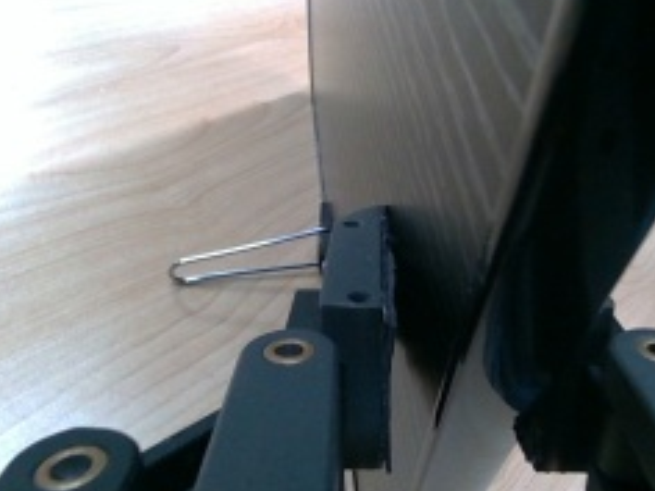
Distance from camera to the spot at pixel (67, 162) minus distance to the spot at pixel (259, 398): what is it? Tell me briefly. Estimated 0.225 m.
What's the spatial distance between the spot at pixel (331, 303) and the spot at pixel (525, 381)? Tell me briefly. roughly 0.028 m
Let me know the depth of the spot at pixel (312, 478). Tell me briefly. The spot at pixel (312, 478) sits about 0.056 m away.
From where this photo was taken, how far away is the spot at pixel (525, 381)? Tell me briefly. Roughly 0.073 m from the viewpoint.
The spot at pixel (131, 320) vs the spot at pixel (331, 303): how much deeper into the scene is the first? Tell me briefly. 0.167 m.
